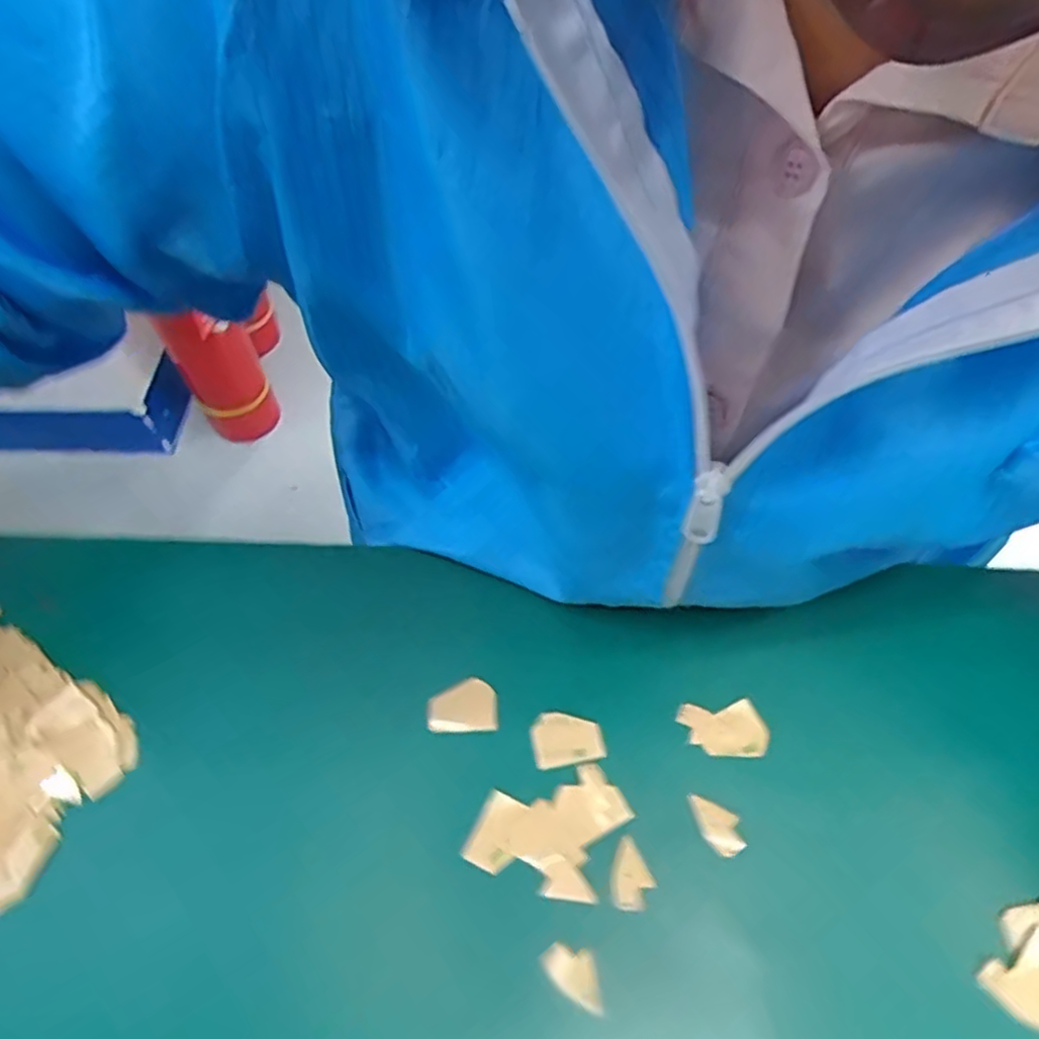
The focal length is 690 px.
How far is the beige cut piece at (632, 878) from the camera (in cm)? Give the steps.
Opposite edges: (629, 835), (628, 911)
True size ~ 3.1 cm
Size in pixels = sqrt((629 - 628)**2 + (911 - 835)**2) = 76 px
Distance from the camera = focal length * true size / size in pixels = 690 * 3.1 / 76 = 28.1 cm
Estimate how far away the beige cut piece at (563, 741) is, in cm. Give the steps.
Opposite edges: (531, 741), (604, 741)
True size ~ 3.3 cm
Size in pixels = 604 - 531 = 73 px
Distance from the camera = focal length * true size / size in pixels = 690 * 3.3 / 73 = 31.2 cm
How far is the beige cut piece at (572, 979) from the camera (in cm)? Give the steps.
Opposite edges: (546, 950), (602, 1015)
True size ~ 3.3 cm
Size in pixels = sqrt((602 - 546)**2 + (1015 - 950)**2) = 86 px
Distance from the camera = focal length * true size / size in pixels = 690 * 3.3 / 86 = 26.5 cm
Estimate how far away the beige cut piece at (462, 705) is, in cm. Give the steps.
Opposite edges: (427, 705), (498, 705)
True size ~ 3.2 cm
Size in pixels = 498 - 427 = 71 px
Distance from the camera = focal length * true size / size in pixels = 690 * 3.2 / 71 = 31.1 cm
